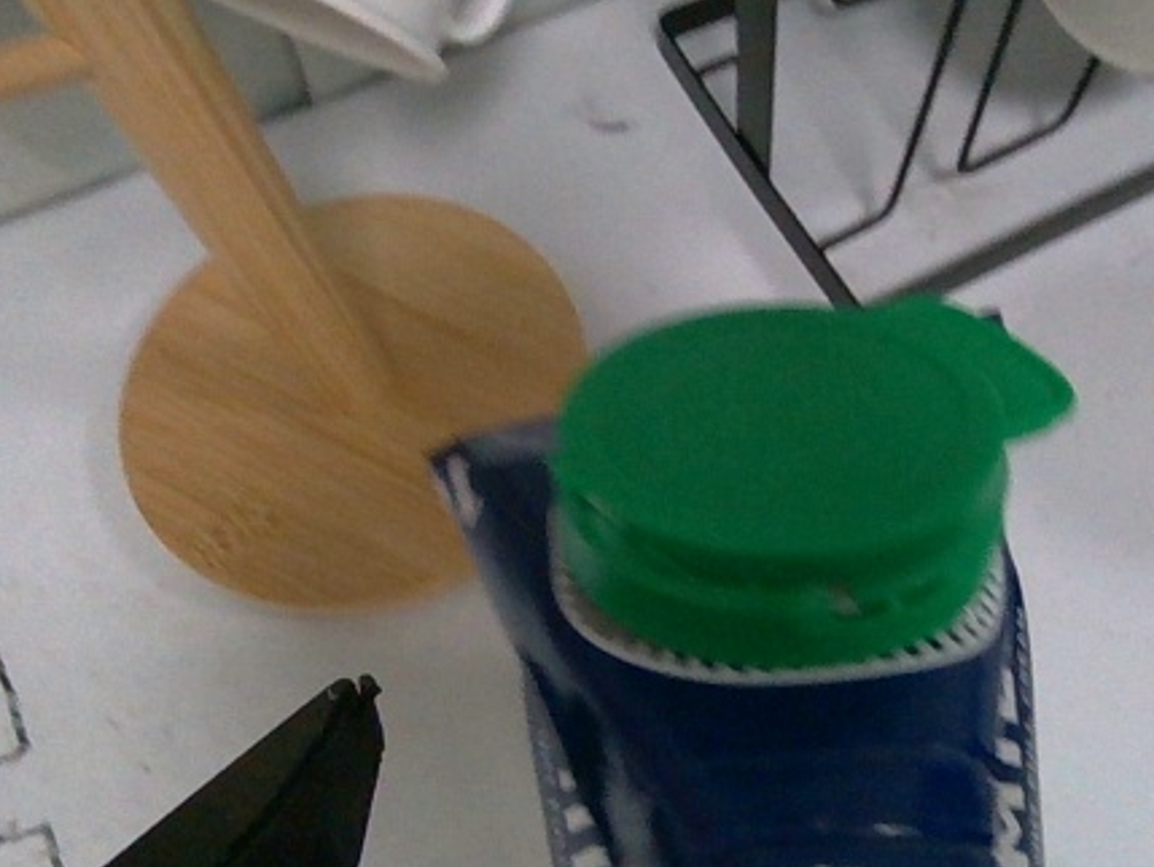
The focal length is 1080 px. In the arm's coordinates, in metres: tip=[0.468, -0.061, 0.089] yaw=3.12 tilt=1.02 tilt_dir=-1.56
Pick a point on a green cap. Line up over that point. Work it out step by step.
Green cap: pixel (784, 475)
Going straight down, the gripper lands at: (792, 690)
Error right in the image: about -0.003 m
Error up in the image: about 0.003 m
Image right, in the arm's axes = (cos(yaw), sin(yaw)) = (cos(3.12), sin(3.12)) = (-1.000, 0.022)
Image up, in the arm's axes = (-sin(yaw), cos(yaw)) = (-0.022, -1.000)
Move = error right * image right + error up * image up = -0.003 * (-1.000, 0.022) + 0.003 * (-0.022, -1.000) = (0.003, -0.003) m
New position = tip + move = (0.468, -0.061) + (0.003, -0.003) = (0.471, -0.064) m
Length of the move = sqrt(0.003^2 + (-0.003)^2) = 0.004 m
Lined up to begin with (within 0.02 m)? 0.004 < 0.02, so yes
